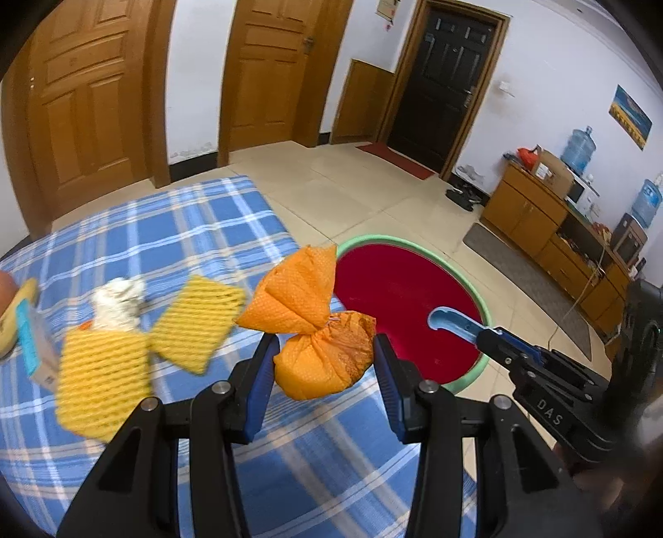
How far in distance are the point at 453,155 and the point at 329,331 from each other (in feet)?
8.853

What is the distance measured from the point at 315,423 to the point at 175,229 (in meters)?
0.262

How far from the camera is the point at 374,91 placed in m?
2.075

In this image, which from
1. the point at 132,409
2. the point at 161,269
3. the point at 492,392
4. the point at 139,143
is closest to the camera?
the point at 132,409

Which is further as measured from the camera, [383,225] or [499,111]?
[499,111]

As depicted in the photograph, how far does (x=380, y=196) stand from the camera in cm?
167.6

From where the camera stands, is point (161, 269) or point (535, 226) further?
point (535, 226)

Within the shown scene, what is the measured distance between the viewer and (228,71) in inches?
42.14

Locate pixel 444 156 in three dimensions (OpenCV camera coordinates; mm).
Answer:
(1224, -1243, 2299)

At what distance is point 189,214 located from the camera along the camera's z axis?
0.289 m

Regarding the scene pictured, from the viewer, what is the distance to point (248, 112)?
1593 mm

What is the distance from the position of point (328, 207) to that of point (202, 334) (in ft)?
4.359

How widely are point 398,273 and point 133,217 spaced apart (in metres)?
0.417

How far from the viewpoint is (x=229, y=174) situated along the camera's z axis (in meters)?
1.499

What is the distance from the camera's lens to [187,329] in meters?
0.177

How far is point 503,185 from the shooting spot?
1.523 meters

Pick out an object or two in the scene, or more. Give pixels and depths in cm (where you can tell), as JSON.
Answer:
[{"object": "white crumpled tissue", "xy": [117, 301], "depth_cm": 15.1}, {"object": "wooden cabinet", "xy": [535, 215], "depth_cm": 140.1}, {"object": "small box", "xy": [36, 348]}, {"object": "banana", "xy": [8, 329]}, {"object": "blue plaid tablecloth", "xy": [174, 231], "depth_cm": 26.5}]

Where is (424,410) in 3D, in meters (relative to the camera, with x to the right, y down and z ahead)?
(0.030, 0.043, 0.068)
